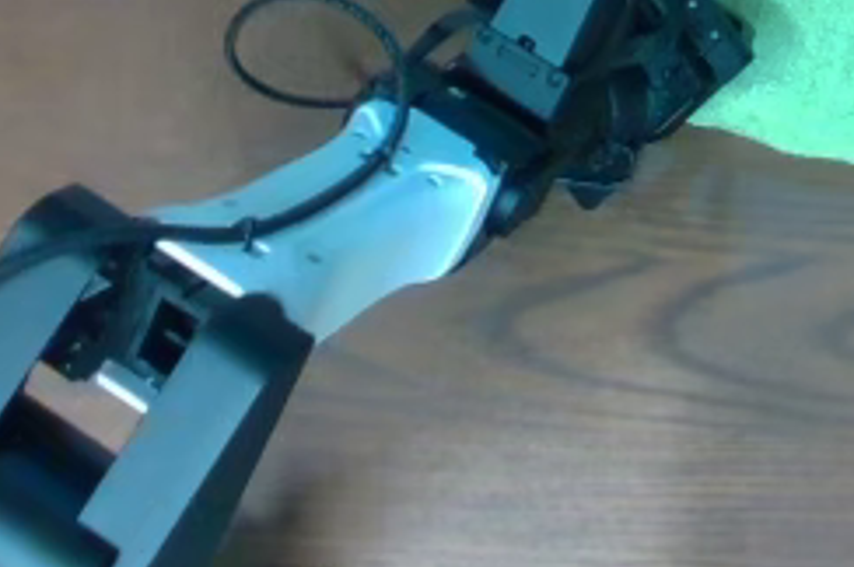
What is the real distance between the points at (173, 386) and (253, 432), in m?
0.028
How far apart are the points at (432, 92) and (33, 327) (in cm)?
23.8
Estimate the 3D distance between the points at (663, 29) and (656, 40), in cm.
0.7
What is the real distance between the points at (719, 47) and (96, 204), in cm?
39.4
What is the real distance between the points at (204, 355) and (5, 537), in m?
0.075
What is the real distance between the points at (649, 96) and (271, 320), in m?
0.360
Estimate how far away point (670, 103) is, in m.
0.810
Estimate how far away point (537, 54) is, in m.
0.701
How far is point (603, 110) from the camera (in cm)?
77.1
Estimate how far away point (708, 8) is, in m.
0.816
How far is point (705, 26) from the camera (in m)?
0.818
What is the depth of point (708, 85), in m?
0.802
